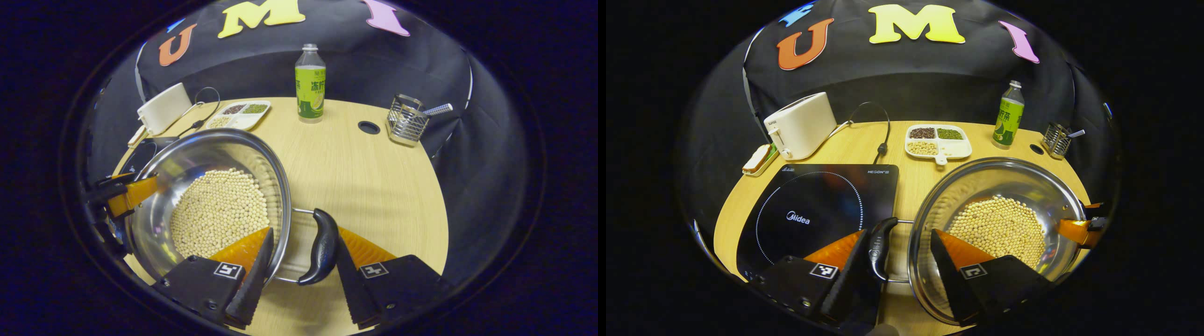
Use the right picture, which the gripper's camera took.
The point at (971,152) lies at a distance from the cooktop at (816,215) of about 31.9 cm.
The point at (902,123) lies at a distance from the point at (805,115) of about 30.2 cm.
The point at (935,142) lies at a distance from the point at (934,129) of about 7.5 cm.
The point at (1025,221) lies at a distance from the point at (1002,124) of about 26.1 cm.
In the depth comparison of the cooktop at (816,215) and the point at (934,129), the closer one is the cooktop at (816,215).
Measured from the camera, the closer of the point at (935,142) and the point at (902,123) is the point at (935,142).
From the look of it, the point at (1002,124) is 29.4 cm from the camera.
The scene depth at the point at (805,115) is 29.9 cm.
